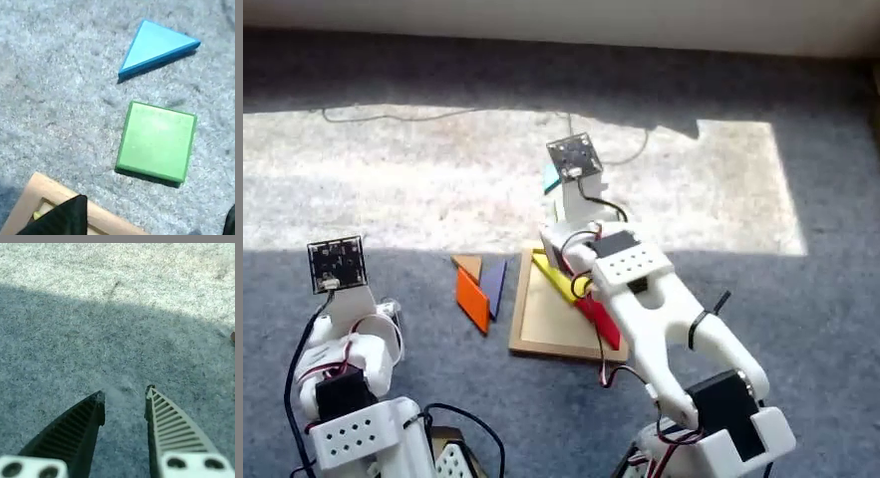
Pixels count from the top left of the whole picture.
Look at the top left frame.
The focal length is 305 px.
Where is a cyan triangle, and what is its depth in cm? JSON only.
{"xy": [155, 46], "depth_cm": 16.1}
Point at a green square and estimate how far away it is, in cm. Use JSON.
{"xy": [155, 141], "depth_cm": 15.3}
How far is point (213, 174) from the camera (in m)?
0.158
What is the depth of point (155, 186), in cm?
15.8
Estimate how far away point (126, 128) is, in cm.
15.5
